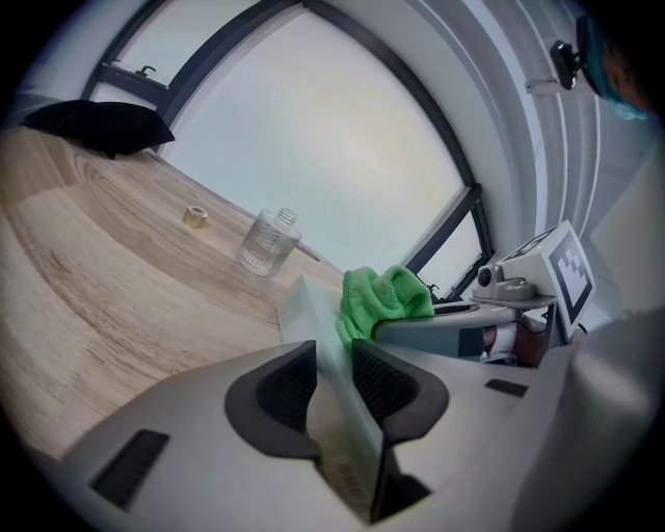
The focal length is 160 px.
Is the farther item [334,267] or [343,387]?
[334,267]

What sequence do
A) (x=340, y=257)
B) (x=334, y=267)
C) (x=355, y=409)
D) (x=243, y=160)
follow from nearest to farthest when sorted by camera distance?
(x=355, y=409) → (x=334, y=267) → (x=243, y=160) → (x=340, y=257)

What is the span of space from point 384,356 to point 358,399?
4.5 centimetres

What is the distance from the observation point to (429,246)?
3.193 ft

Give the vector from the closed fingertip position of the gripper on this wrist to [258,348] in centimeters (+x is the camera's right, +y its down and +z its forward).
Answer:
(-7.3, 2.0, 1.2)

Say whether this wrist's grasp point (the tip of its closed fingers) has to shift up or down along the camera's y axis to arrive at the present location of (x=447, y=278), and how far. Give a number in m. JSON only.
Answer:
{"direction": "down", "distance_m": 0.066}

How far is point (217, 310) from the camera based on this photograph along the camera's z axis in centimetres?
12.1

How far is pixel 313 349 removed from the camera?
102mm

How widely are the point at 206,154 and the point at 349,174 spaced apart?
0.693 metres

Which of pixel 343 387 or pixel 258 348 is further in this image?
pixel 258 348

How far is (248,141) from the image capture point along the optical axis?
1.772 feet

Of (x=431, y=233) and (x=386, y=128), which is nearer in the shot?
(x=386, y=128)

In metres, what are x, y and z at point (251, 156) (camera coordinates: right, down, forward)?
(-0.358, -0.492, 0.575)

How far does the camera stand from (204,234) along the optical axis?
18.1 cm

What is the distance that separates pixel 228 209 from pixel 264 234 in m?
0.199

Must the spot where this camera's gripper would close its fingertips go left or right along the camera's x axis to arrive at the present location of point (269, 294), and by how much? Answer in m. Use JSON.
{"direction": "left", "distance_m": 0.087}

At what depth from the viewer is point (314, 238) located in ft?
2.755

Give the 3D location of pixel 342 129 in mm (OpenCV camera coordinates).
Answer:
(49, -640, 596)

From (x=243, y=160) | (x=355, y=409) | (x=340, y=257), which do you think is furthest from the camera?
(x=340, y=257)

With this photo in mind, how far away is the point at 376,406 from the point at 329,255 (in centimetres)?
84.5

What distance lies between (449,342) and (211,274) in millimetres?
218

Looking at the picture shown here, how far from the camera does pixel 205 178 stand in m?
0.559

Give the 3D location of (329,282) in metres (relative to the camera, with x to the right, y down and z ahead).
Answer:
(-0.005, 0.039, 0.371)

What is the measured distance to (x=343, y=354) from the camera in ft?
0.344

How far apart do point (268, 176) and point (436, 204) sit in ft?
3.358

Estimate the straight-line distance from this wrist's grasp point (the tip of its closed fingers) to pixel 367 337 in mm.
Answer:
19

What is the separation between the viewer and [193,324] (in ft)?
0.311
